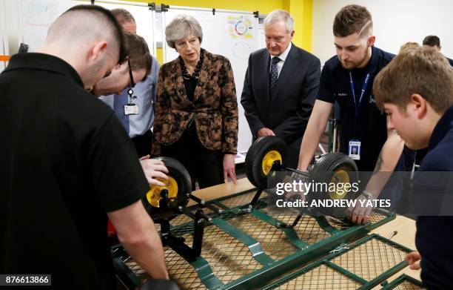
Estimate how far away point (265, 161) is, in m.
1.874
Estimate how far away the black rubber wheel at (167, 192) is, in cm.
162.0
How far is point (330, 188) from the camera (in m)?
1.728
